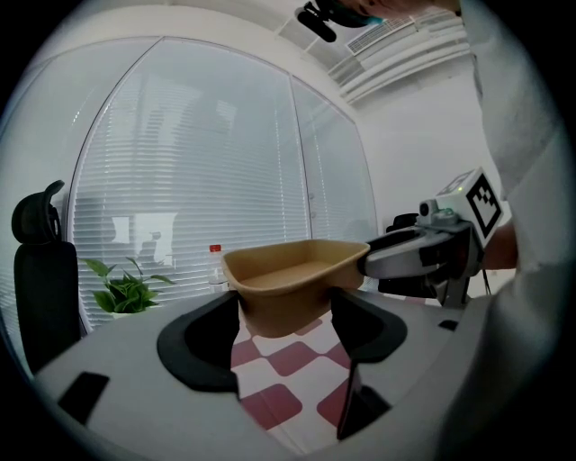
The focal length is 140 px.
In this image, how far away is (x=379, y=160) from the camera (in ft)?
4.641

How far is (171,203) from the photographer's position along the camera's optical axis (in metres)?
0.388

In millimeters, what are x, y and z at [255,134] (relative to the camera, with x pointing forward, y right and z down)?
(605, -164, -479)

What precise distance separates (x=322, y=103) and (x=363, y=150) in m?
0.758

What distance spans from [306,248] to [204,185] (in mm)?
486

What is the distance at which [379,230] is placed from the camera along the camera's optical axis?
141.7 cm

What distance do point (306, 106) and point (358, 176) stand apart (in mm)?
810

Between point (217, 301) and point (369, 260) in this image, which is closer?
point (217, 301)

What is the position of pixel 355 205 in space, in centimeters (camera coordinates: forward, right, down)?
(112.0, 60.9, -19.9)

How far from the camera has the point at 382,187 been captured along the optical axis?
4.676 ft

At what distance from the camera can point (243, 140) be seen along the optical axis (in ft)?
1.858

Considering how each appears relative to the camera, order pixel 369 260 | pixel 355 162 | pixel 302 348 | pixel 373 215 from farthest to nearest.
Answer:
pixel 373 215, pixel 355 162, pixel 302 348, pixel 369 260

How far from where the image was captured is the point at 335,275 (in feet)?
0.312

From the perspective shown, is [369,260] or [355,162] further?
[355,162]

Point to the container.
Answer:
[292, 271]

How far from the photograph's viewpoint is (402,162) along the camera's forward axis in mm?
1233

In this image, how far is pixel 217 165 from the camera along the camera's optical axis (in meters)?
0.493

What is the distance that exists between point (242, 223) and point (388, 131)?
2080mm
